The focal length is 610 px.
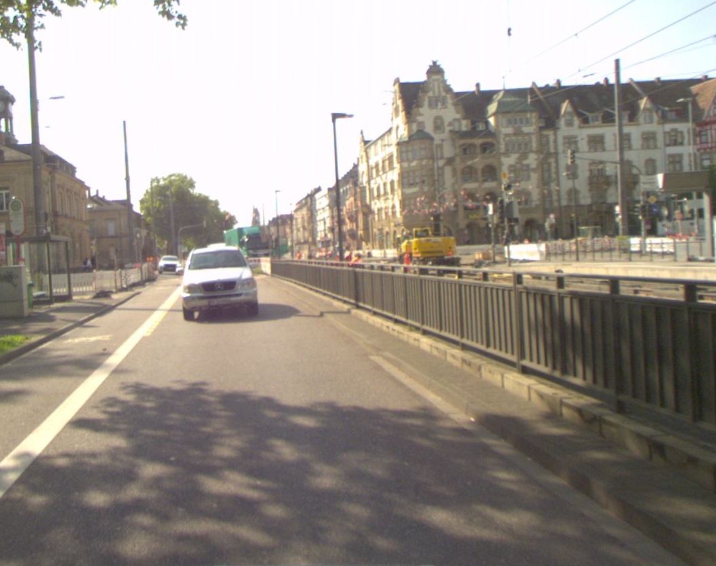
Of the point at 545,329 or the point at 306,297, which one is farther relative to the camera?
the point at 306,297

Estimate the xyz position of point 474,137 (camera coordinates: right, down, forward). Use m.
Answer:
(13.56, -18.72, 83.58)

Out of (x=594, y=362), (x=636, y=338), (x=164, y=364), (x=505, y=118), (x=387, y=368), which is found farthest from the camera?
(x=505, y=118)

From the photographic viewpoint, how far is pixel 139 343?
11433 mm

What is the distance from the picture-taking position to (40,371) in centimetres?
887

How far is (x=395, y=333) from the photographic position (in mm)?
9949

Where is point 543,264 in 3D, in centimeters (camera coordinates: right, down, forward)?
(870, -101, 3381)

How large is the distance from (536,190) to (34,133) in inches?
2833

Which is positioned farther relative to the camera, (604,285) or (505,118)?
(505,118)

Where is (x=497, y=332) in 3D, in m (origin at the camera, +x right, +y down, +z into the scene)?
(1.26, 0.48, 6.60)

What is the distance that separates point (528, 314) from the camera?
589 cm

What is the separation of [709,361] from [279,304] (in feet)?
47.5

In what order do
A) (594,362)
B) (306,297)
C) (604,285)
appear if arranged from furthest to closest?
(604,285), (306,297), (594,362)

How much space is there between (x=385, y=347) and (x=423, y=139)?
251ft

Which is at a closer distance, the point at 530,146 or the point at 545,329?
the point at 545,329

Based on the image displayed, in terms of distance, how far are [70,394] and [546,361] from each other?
5.41m

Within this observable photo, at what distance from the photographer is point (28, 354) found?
10.3m

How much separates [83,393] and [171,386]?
1.12 metres

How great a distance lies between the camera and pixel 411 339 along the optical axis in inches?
363

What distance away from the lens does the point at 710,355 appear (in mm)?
3869

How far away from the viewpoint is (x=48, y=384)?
775 cm

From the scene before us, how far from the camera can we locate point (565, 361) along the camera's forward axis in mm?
5314

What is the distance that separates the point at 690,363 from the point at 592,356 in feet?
3.22
